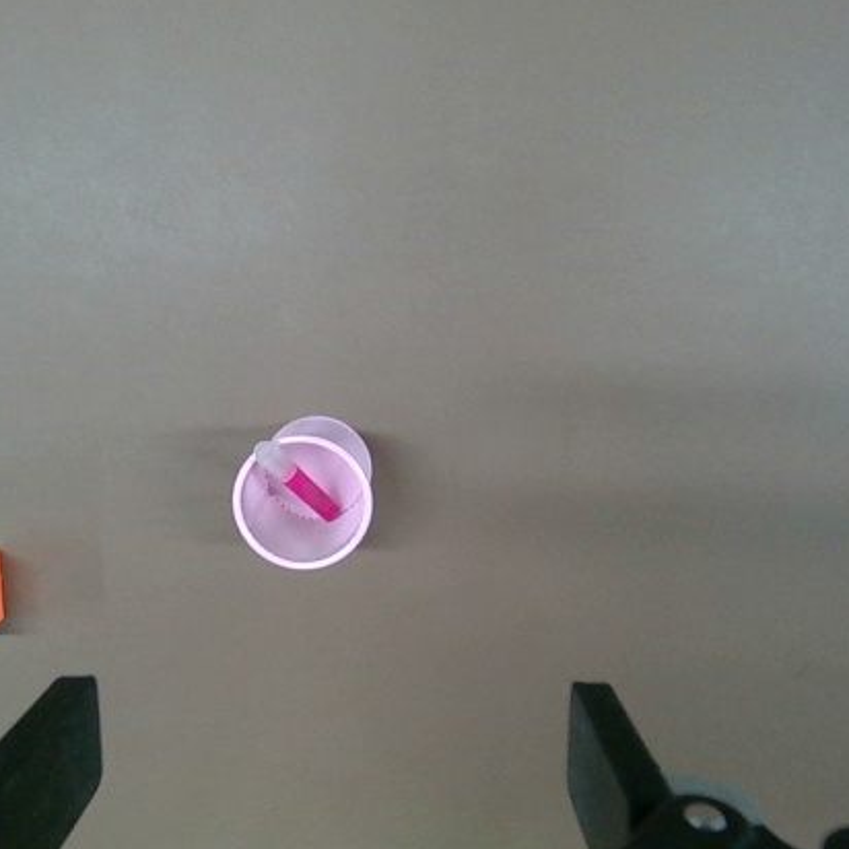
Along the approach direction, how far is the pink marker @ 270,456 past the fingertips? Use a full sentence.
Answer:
The fingertips would draw level with the pink marker @ 270,456 after a forward move of 35.8 cm.
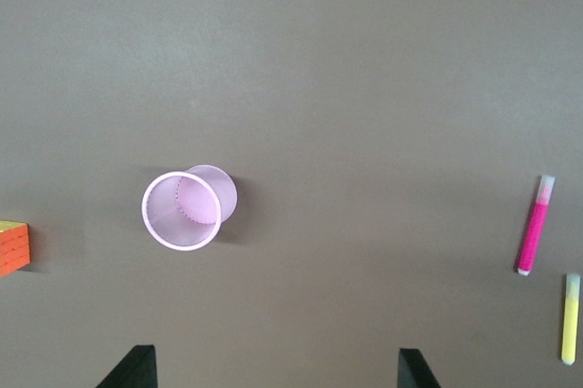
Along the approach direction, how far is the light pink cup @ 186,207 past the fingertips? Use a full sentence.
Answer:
The fingertips would draw level with the light pink cup @ 186,207 after a forward move of 38.6 cm.
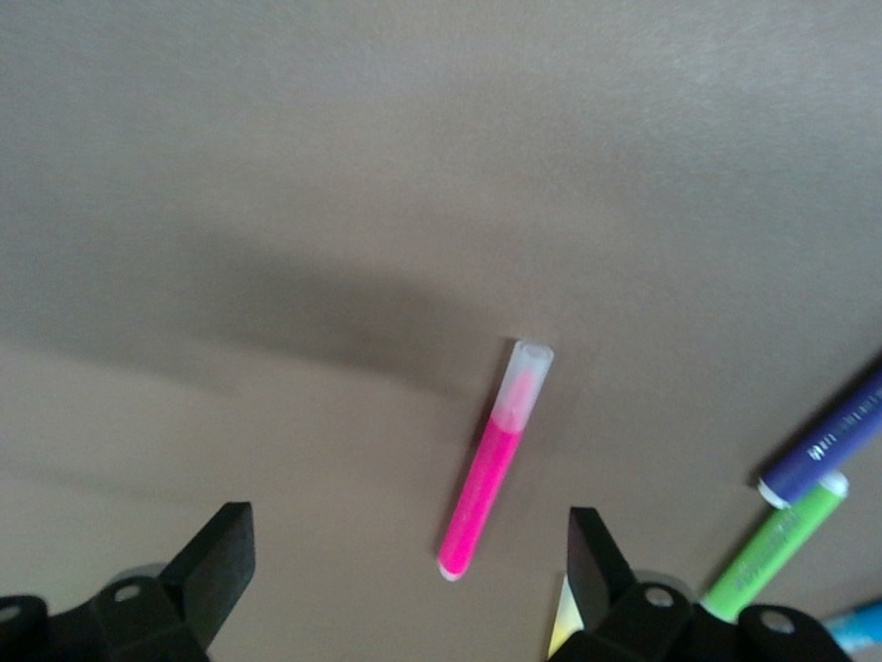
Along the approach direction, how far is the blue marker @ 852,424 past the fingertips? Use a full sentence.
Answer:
The fingertips would draw level with the blue marker @ 852,424 after a forward move of 5.1 cm.
